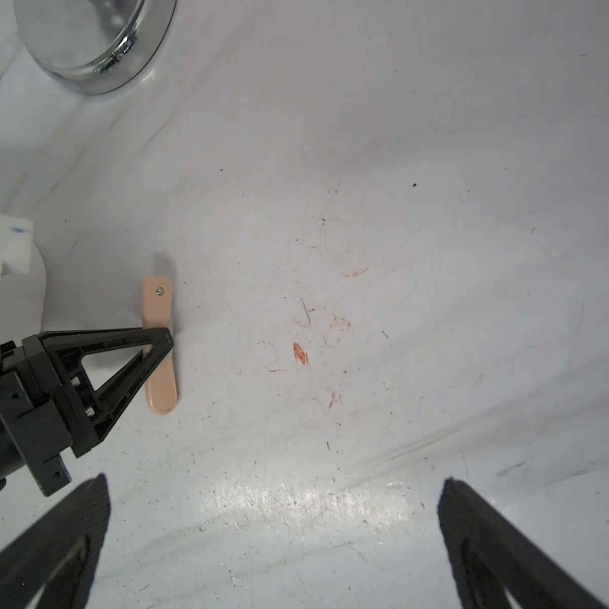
1. how far ahead along the gripper direction is the knife located at column 163, row 387
Report lengths in cm.
14.8 centimetres.
2. Side of the knife located at column 163, row 387 with respect to the end effector: left or right?
Left.
